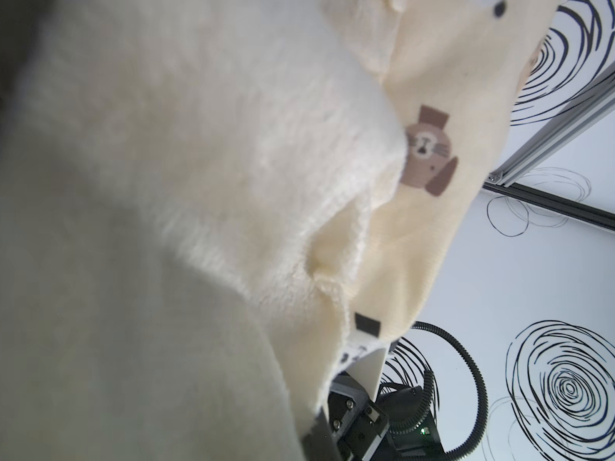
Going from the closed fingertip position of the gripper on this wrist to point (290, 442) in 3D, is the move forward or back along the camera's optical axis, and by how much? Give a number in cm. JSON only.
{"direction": "back", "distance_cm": 3.6}

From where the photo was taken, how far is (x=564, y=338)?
2.252 feet

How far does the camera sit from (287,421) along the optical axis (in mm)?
61

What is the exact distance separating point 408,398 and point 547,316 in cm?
63.1

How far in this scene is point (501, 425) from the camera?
62.6cm

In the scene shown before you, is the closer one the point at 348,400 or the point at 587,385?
the point at 348,400

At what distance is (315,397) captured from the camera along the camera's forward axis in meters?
0.07

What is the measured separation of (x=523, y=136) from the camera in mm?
652

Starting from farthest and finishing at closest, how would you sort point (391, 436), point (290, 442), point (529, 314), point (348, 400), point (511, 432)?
point (529, 314) → point (511, 432) → point (391, 436) → point (348, 400) → point (290, 442)

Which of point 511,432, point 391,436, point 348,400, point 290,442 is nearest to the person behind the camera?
point 290,442

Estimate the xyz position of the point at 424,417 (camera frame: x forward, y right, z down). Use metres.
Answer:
(0.304, 0.135, 0.202)

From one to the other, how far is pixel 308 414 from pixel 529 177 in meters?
0.94

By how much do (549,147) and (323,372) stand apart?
0.81 meters

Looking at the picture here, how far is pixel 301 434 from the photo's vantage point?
0.07 m

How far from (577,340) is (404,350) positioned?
435mm

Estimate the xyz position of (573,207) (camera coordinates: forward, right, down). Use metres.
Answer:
(0.773, 0.758, -0.062)

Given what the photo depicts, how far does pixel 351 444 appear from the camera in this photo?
261 mm

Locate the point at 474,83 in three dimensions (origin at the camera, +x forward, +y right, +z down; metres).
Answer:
(0.109, 0.068, -0.057)

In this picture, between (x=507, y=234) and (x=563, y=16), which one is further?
(x=507, y=234)

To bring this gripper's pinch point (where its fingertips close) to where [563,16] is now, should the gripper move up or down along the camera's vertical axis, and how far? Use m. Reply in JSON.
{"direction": "up", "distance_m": 0.373}

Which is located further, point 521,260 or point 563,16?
point 521,260

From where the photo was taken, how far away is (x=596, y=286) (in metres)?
0.73

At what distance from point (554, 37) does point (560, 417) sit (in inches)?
29.94

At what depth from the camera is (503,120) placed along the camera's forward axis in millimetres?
122

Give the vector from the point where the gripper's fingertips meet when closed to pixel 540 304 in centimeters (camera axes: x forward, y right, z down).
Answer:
(61.8, 62.0, 13.4)

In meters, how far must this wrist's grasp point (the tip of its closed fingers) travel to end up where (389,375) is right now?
0.67

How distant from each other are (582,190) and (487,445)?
661 mm
